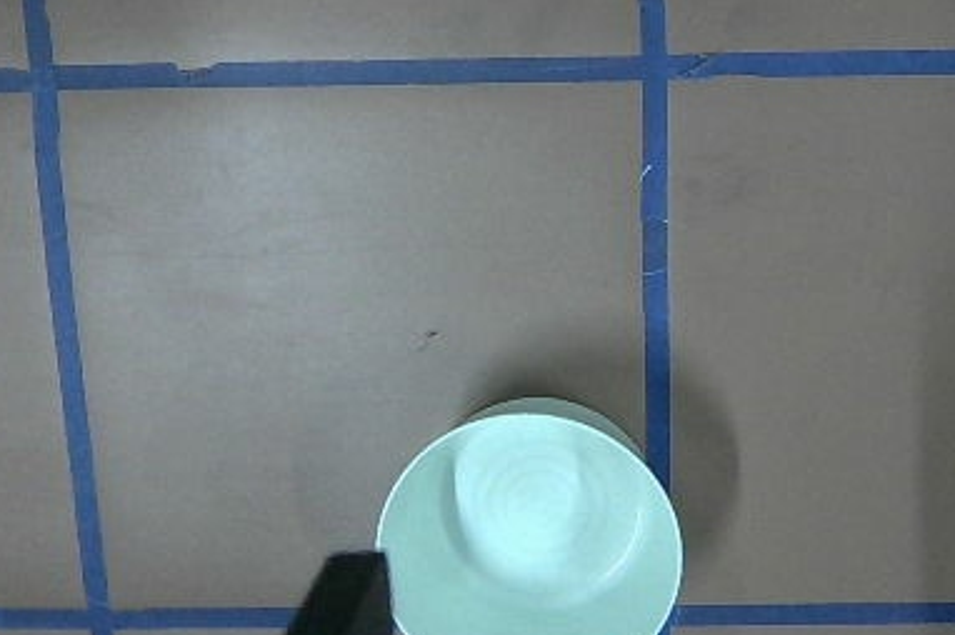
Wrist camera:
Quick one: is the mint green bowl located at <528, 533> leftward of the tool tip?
Yes
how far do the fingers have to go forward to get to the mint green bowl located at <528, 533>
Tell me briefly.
Roughly 32.1 cm ahead of the tips.
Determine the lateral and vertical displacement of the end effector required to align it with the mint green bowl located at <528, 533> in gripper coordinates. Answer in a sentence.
It's 6.6 cm to the left and 14.1 cm down in the gripper's frame.
